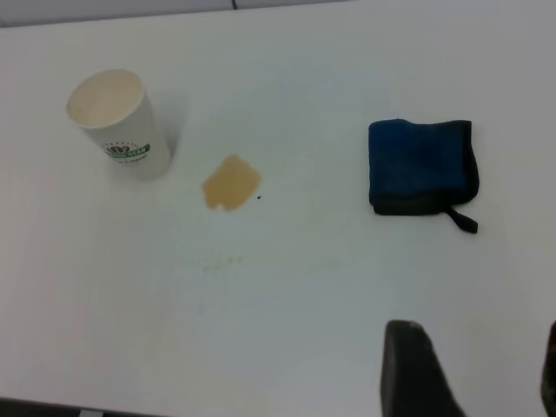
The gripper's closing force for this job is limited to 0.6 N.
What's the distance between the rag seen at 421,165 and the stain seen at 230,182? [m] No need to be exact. Somewhere around 0.21 meters.
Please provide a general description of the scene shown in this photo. A pale tabletop is seen from above, with a white cup towards one corner and a folded dark blue cloth lying on the opposite side. A brownish patch marks the surface between them. Dark gripper fingers are partly visible at the lower edge of the view.
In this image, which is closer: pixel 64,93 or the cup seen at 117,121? The cup seen at 117,121 is the nearer one.
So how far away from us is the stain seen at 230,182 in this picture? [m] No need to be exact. Close to 0.61 meters.
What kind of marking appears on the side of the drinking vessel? A dark green printed logo with lettering
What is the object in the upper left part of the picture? It is a white cup.
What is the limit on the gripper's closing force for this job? The closing force is limited to 0.6 N.
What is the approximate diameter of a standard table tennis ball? A standard table tennis ball is approximately 40 millimetres in diameter.
